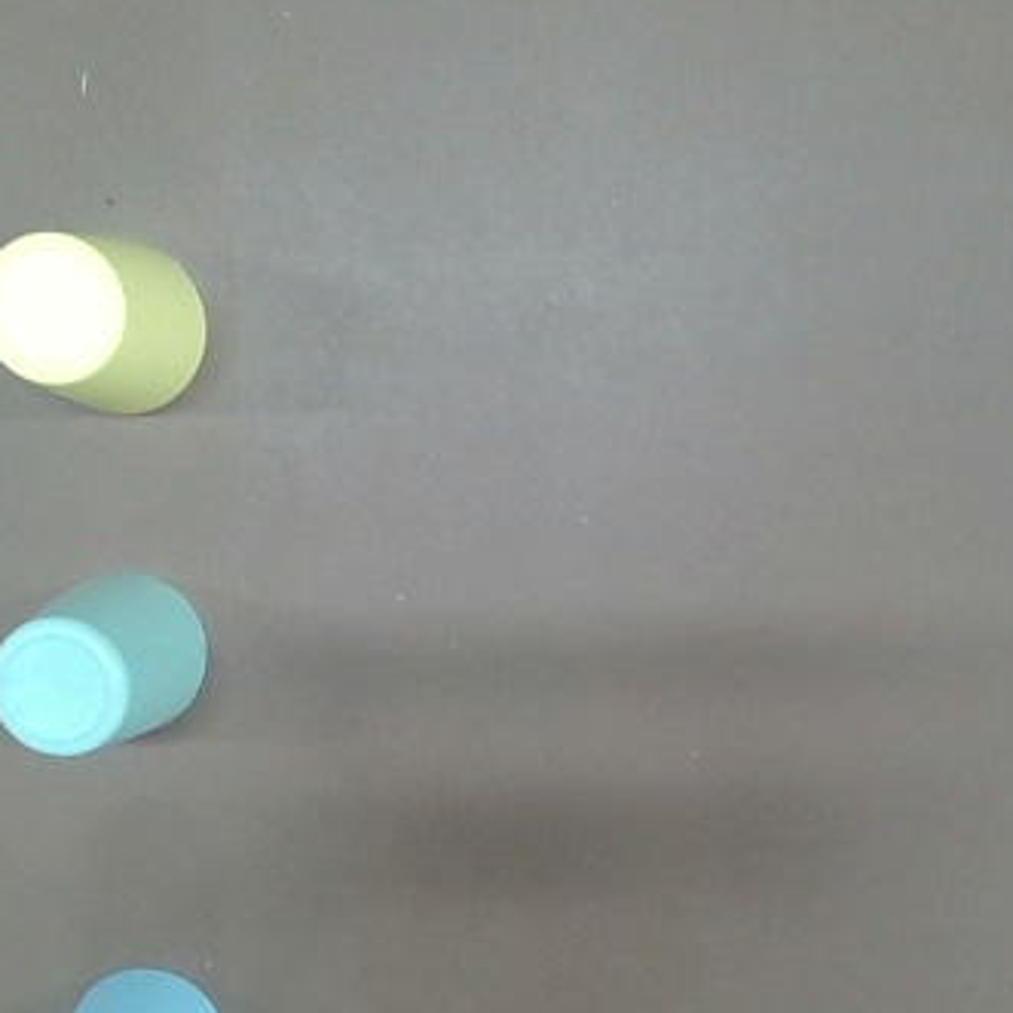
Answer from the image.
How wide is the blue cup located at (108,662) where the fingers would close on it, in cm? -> 6.4 cm
